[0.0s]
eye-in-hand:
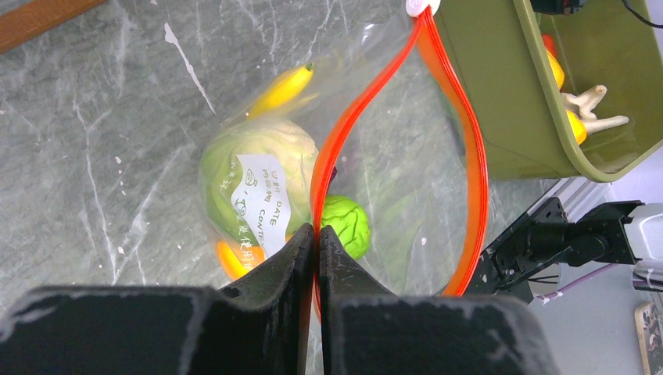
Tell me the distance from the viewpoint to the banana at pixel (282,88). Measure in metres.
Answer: 0.279
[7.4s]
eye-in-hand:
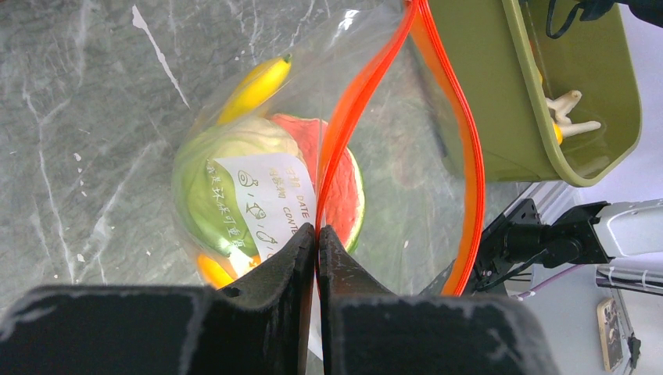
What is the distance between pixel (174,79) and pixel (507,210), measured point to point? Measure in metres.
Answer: 0.545
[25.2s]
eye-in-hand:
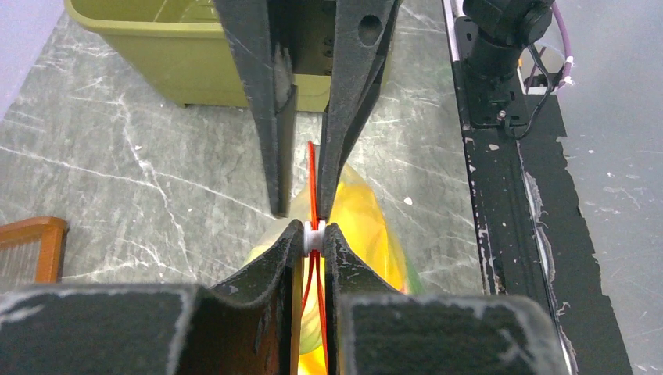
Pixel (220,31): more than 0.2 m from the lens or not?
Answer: yes
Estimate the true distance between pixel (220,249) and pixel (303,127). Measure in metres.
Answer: 0.194
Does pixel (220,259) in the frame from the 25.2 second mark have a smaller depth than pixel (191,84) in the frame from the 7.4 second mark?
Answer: no
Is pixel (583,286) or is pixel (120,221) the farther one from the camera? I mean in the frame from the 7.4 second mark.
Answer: pixel (583,286)
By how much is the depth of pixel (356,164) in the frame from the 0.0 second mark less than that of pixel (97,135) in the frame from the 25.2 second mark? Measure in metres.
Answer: 0.078
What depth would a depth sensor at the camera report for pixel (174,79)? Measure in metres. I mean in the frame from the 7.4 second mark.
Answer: 0.318
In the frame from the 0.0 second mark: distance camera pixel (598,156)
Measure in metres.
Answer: 0.475
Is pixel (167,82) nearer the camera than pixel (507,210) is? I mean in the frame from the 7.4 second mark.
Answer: yes
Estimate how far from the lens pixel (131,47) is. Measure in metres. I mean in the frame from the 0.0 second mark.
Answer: 0.322
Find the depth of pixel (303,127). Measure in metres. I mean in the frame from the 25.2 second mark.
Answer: 0.464
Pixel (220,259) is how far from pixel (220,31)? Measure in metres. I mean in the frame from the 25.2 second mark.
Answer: 0.248
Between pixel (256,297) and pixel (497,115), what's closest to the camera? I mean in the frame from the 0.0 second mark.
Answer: pixel (256,297)
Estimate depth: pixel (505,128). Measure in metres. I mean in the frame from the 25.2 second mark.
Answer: 0.419
